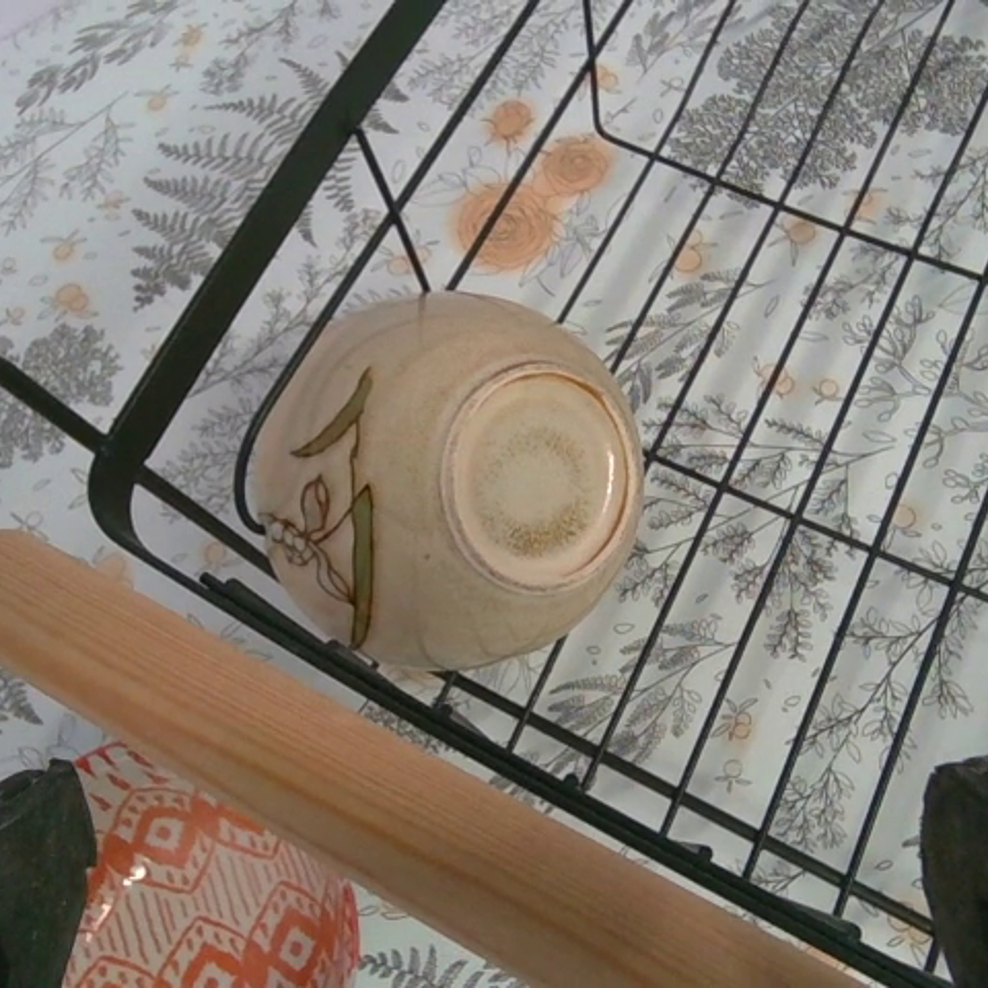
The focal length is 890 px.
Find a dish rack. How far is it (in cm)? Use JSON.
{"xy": [779, 859], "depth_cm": 28.1}
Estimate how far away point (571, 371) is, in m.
0.236
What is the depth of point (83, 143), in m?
0.422
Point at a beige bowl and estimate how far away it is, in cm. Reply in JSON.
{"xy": [445, 443], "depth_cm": 21.9}
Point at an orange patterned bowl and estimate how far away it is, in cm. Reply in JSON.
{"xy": [215, 906], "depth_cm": 28.7}
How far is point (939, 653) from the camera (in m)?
0.297
